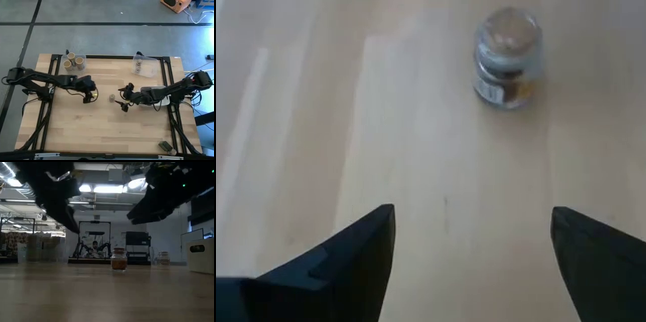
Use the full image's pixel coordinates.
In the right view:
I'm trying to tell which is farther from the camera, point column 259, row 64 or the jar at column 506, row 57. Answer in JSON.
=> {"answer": "point column 259, row 64"}
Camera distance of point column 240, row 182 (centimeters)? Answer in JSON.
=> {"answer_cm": 23.6}
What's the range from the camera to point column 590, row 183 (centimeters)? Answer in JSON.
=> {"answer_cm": 20.2}
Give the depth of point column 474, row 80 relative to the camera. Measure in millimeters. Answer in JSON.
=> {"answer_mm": 238}
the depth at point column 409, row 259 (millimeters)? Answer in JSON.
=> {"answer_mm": 201}
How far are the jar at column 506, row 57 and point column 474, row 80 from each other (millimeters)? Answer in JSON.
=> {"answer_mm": 55}
